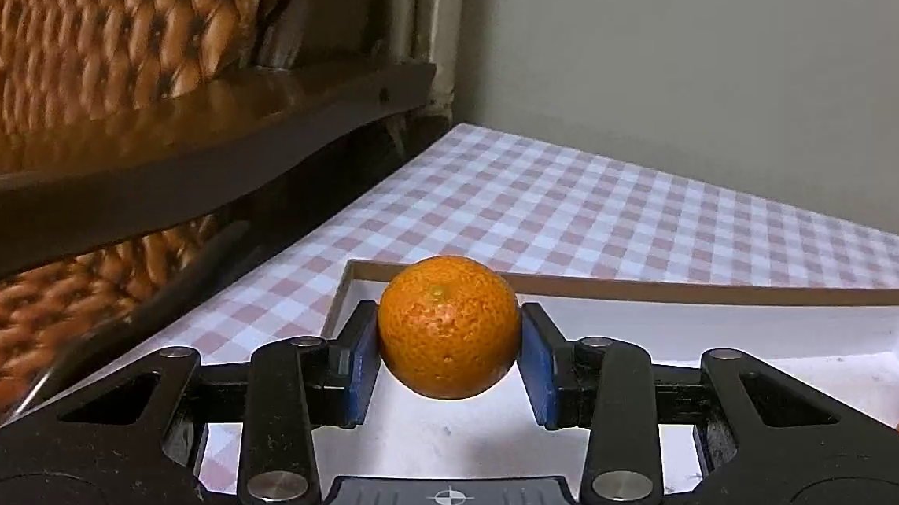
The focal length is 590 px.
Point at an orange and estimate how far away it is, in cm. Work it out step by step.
Pixel: (448, 321)
Edges: (449, 256), (449, 398)
Size in the image = 398 − 256 = 142 px
Physical size ≈ 3.4 cm
Distance from the camera = focal length × physical size ÷ size in the image = 590 × 3.4 ÷ 142 = 14.1 cm
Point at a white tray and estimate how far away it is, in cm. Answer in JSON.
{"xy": [876, 350], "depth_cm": 26.3}
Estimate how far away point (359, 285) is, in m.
0.252
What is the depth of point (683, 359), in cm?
26.3
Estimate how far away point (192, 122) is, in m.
0.328
